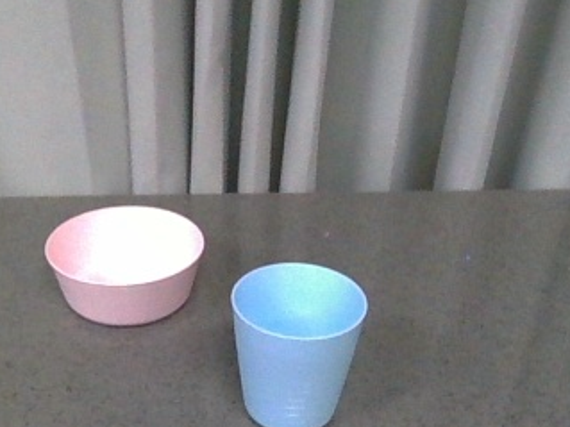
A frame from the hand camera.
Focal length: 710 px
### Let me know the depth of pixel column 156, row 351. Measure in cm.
48.5 cm from the camera.

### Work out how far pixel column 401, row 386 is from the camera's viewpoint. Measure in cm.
That's 47.1 cm.

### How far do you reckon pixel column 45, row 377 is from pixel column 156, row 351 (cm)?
It's about 7.9 cm.

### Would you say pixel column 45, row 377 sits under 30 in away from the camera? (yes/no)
yes

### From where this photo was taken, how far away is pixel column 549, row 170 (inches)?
Maybe 29.6 in.

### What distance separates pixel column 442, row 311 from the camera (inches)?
I'd say 21.8 in.

